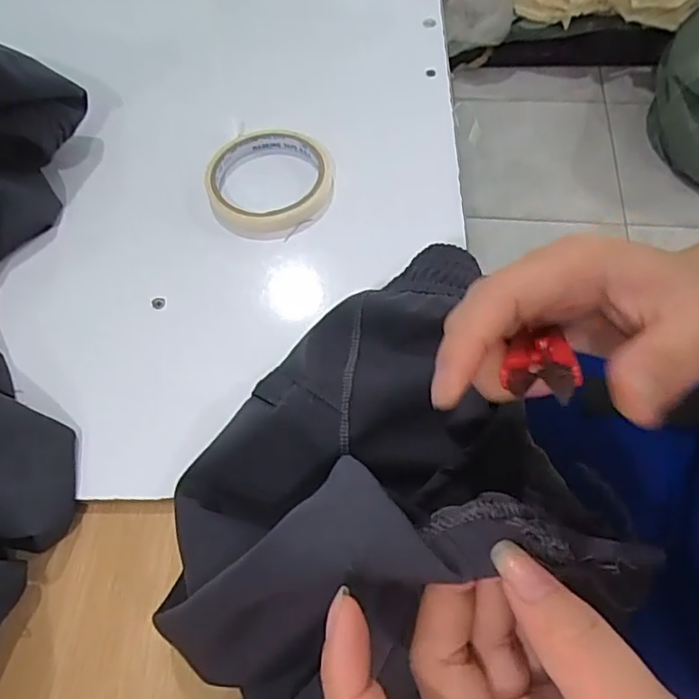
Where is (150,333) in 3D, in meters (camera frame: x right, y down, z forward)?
(-0.133, -0.011, 0.386)

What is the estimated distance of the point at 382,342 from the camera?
0.30m

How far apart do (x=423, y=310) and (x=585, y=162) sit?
1337mm

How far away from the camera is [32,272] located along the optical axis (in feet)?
1.33

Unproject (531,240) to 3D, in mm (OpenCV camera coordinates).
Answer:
(451, -271, 1418)

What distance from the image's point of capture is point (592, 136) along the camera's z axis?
1453 millimetres

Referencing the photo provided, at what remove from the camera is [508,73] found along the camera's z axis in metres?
1.54

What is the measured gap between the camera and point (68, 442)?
1.153 feet

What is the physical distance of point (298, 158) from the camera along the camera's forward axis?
1.468ft

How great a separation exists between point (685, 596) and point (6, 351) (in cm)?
42.5

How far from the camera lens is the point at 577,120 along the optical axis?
1492 mm

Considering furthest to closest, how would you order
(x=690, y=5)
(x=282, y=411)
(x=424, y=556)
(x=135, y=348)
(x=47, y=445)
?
(x=690, y=5), (x=135, y=348), (x=47, y=445), (x=282, y=411), (x=424, y=556)

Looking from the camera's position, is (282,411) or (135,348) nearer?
(282,411)

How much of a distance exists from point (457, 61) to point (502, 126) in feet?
0.69

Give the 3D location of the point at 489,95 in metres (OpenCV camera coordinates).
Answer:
(0.380, -0.692, 1.546)

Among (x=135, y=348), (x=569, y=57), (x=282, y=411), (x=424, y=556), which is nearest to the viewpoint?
(x=424, y=556)

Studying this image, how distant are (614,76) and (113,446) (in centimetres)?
172.2

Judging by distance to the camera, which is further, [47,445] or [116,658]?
[47,445]

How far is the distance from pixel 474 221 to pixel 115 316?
1108 mm

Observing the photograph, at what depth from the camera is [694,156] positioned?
4.289 feet

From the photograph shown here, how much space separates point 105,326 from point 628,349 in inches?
12.95

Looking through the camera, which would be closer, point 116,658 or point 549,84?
point 116,658

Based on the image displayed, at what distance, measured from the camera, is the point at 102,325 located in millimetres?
392
